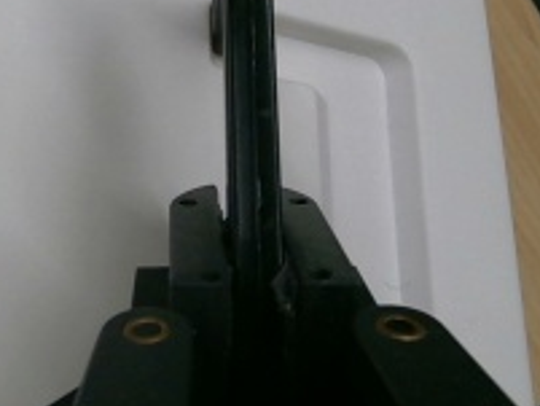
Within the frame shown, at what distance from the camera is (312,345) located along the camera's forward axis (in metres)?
0.079

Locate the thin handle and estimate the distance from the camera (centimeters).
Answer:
(245, 47), 9.0 centimeters

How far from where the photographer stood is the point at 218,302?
7.8 centimetres

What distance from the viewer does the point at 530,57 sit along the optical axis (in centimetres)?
38.5

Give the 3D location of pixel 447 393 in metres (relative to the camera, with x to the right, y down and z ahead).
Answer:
(0.018, 0.020, 0.064)

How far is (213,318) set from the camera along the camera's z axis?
78 mm

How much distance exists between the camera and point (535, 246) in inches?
13.79

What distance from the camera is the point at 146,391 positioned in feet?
0.199

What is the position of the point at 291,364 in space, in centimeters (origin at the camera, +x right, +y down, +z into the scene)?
(0.3, 2.2, 7.9)

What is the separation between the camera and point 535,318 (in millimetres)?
338

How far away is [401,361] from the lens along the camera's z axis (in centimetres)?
6.9
